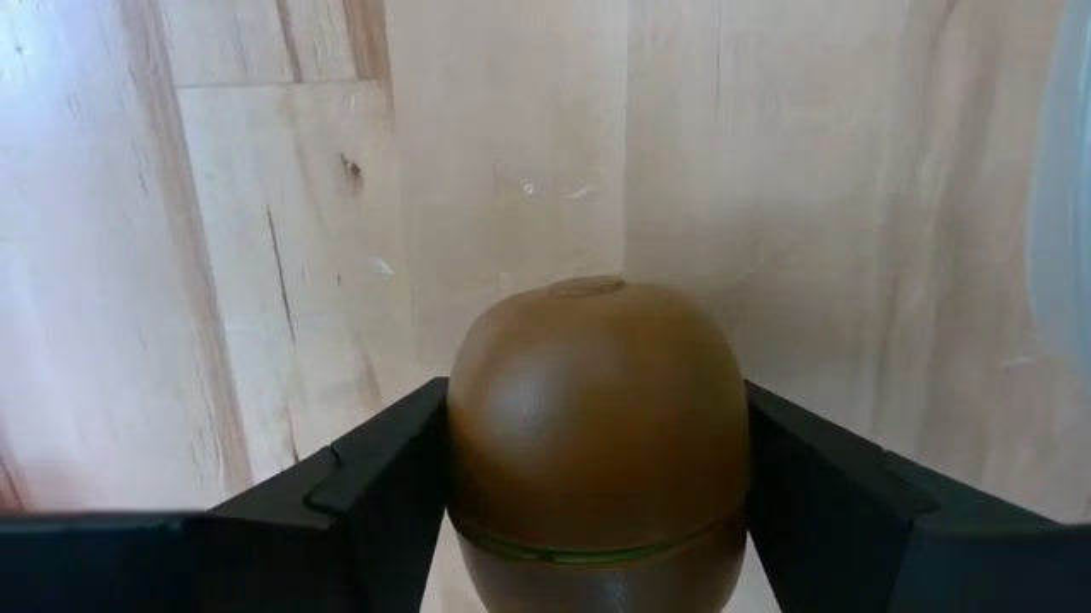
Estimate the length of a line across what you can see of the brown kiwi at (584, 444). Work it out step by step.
True size ~ 4.6 cm
Edge pixels: (450, 444), (749, 444)
Size in the image = 749 - 450 = 299 px
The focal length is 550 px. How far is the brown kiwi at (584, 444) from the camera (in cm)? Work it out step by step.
Depth = focal length * true size / size in the image = 550 * 4.6 / 299 = 8.5 cm
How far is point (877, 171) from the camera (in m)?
0.10
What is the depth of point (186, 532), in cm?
3.4
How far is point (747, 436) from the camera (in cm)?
8.7
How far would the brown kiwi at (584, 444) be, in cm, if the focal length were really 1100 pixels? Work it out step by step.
Depth = focal length * true size / size in the image = 1100 * 4.6 / 299 = 16.9 cm
